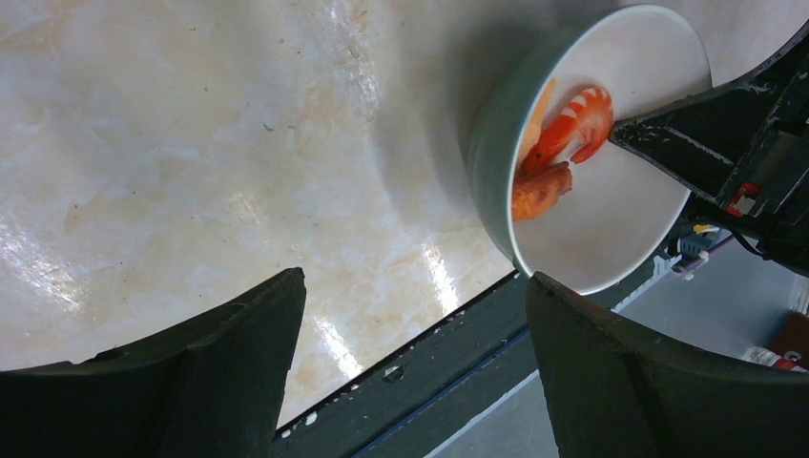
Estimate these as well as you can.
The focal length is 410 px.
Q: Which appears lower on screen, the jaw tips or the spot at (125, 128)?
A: the jaw tips
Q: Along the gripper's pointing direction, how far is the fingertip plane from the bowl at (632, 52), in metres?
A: 0.150 m
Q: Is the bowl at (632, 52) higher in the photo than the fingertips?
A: yes
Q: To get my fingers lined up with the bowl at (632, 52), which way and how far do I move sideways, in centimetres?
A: right 12.8 cm
